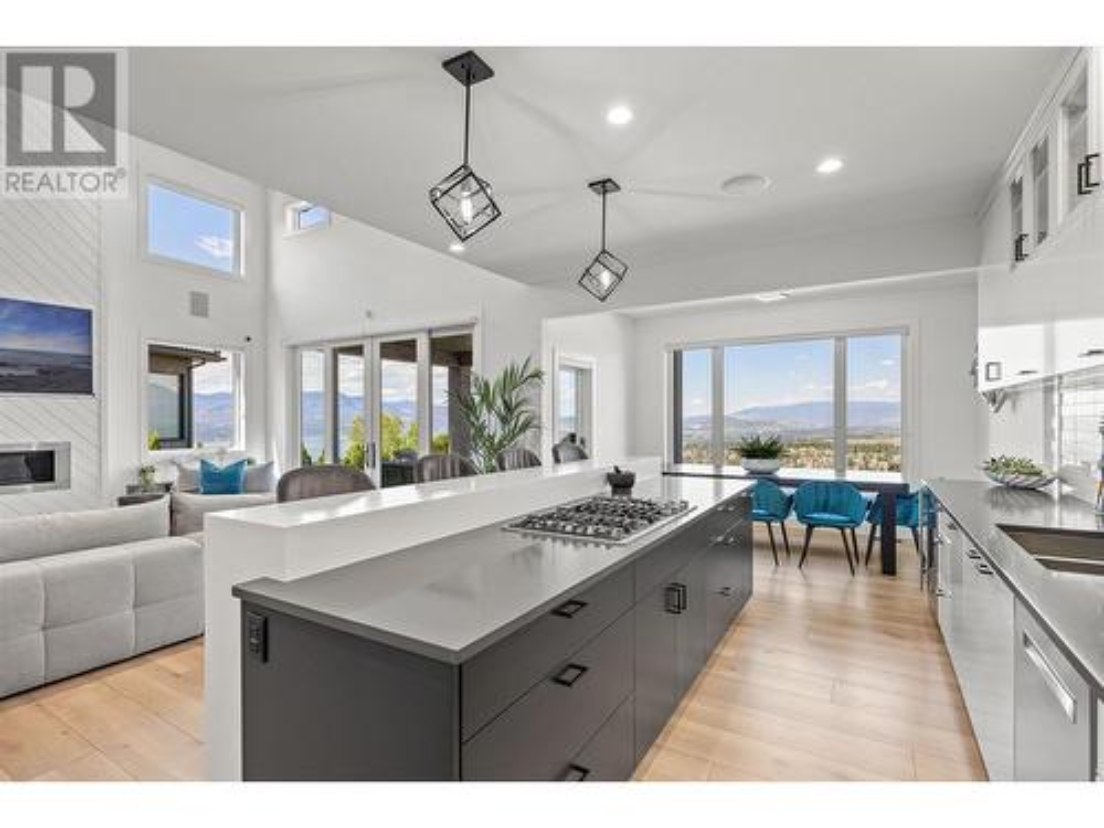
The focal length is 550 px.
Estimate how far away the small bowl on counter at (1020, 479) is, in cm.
286.9
